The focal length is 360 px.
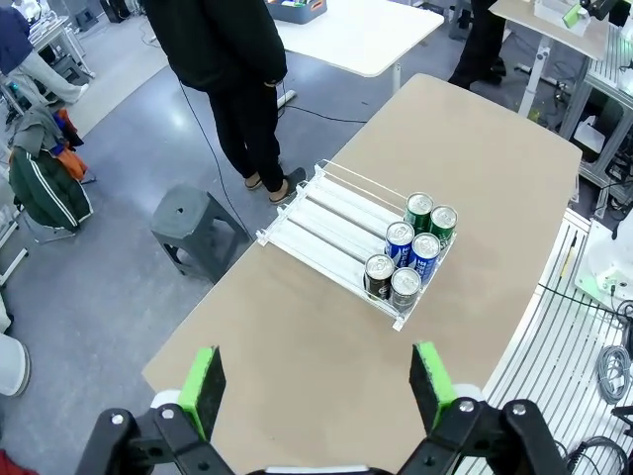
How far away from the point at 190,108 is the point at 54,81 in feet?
5.750

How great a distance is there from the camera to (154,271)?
186.8 centimetres

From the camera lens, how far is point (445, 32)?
269.3cm

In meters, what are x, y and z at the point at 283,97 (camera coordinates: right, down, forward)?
(-0.241, -0.980, 2.323)

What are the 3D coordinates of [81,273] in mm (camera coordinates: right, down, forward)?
(-1523, 221, 1931)

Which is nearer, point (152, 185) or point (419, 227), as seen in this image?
point (419, 227)

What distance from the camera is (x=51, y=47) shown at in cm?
308.2

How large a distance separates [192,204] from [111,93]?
2487mm

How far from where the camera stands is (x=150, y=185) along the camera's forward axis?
2.210 meters

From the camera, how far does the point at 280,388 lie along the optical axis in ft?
2.157

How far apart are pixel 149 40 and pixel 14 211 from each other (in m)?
2.487

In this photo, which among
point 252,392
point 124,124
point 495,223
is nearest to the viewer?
point 252,392

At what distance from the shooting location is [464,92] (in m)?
0.997

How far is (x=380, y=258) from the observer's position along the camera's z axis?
63.0 centimetres

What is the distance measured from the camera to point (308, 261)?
2.561ft

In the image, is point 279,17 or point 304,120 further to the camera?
point 304,120

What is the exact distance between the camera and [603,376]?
2.112 ft

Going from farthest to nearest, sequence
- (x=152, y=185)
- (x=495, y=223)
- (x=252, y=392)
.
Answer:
(x=152, y=185) > (x=495, y=223) > (x=252, y=392)

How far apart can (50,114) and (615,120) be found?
134.15 inches

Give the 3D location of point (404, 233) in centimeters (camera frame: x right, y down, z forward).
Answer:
(15.5, -1.1, 63.0)

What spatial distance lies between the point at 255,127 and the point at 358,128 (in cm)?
96.2

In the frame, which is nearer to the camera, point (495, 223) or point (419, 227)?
point (419, 227)

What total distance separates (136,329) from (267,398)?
138.2 centimetres
